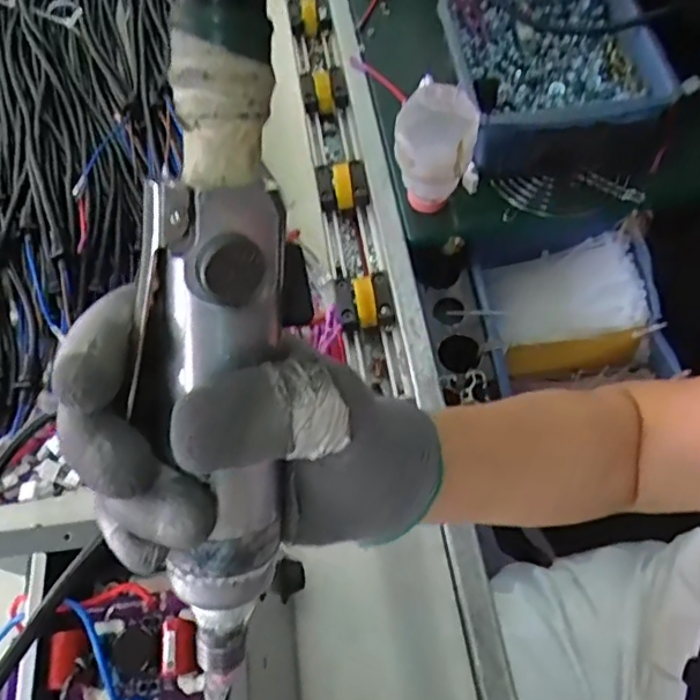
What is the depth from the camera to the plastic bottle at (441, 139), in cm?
56.8
